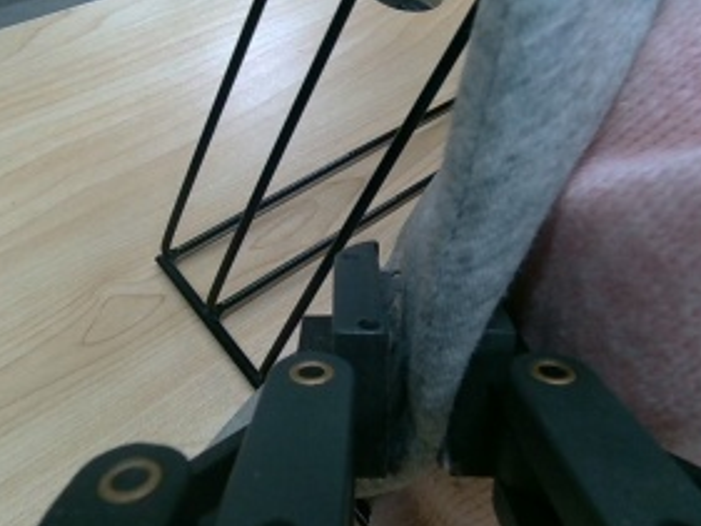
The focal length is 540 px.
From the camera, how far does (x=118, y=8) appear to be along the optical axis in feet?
0.963

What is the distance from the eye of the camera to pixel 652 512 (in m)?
0.046

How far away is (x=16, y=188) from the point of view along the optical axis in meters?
0.217

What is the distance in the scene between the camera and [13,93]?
0.813 ft

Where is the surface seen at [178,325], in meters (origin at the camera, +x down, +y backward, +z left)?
(0.022, -0.192, 0.061)

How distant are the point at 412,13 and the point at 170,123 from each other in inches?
6.62

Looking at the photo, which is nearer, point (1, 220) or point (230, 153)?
point (1, 220)

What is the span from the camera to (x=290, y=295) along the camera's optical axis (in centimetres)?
20.4

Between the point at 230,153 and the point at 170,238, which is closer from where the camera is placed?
the point at 170,238

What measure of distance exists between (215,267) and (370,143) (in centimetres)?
9.7

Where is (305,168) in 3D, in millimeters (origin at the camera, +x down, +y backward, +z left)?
(-43, -242, 20)

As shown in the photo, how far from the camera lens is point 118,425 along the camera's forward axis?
170mm

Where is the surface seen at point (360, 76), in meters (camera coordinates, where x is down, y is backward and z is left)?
(-0.099, -0.285, -0.005)

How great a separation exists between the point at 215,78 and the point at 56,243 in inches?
4.59

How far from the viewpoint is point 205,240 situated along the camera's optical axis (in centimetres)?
21.2

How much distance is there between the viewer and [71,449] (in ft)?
0.538

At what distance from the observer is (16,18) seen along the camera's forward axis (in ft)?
3.900

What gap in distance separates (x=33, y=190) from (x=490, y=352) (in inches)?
8.29

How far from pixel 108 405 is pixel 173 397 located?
20 mm

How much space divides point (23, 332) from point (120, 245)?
0.149ft

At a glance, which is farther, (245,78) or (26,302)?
(245,78)

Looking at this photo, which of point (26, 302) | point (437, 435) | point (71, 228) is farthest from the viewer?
point (71, 228)

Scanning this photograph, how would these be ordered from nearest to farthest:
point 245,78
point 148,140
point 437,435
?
point 437,435, point 148,140, point 245,78
